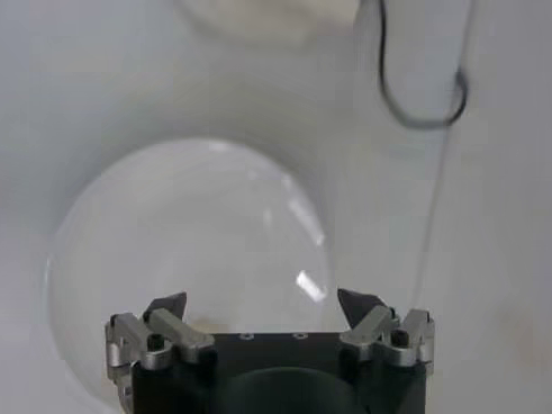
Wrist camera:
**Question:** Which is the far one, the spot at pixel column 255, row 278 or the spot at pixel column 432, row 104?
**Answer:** the spot at pixel column 432, row 104

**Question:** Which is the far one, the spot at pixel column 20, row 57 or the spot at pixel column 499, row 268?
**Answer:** the spot at pixel column 499, row 268

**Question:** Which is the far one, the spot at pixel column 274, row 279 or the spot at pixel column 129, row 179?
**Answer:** the spot at pixel column 274, row 279

